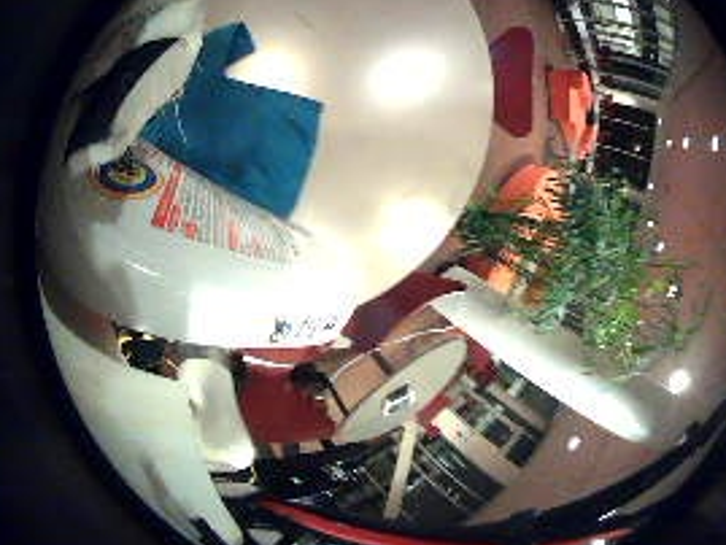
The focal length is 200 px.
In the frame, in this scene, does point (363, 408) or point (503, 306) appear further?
point (503, 306)

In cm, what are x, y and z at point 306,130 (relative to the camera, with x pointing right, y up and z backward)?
(-9.9, 21.3, -26.9)

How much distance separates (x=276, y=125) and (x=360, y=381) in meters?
2.90

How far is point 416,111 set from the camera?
322mm

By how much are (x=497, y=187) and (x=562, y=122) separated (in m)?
2.63

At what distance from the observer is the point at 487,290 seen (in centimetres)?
161.9

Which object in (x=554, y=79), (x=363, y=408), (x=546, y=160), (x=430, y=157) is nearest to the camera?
(x=430, y=157)

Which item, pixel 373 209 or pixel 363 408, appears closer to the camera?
pixel 373 209

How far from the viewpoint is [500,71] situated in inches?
16.54

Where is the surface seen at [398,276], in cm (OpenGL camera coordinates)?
(9.0, -1.2, -52.5)

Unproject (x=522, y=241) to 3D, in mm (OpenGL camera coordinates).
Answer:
(933, 155, -956)

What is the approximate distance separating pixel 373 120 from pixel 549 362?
1.76 metres

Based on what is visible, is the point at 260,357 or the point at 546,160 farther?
the point at 546,160

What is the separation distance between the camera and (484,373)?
5025 mm

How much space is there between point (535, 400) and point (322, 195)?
23.688 ft

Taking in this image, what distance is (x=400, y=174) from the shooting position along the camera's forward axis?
38.4 cm

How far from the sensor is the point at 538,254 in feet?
3.00

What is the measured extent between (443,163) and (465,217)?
3.172ft

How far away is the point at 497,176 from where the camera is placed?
1.95 metres

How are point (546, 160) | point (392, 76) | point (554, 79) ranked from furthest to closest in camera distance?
point (546, 160), point (554, 79), point (392, 76)

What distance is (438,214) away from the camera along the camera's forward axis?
48.6 centimetres

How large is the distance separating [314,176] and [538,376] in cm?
184.8

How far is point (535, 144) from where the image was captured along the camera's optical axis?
2.05m
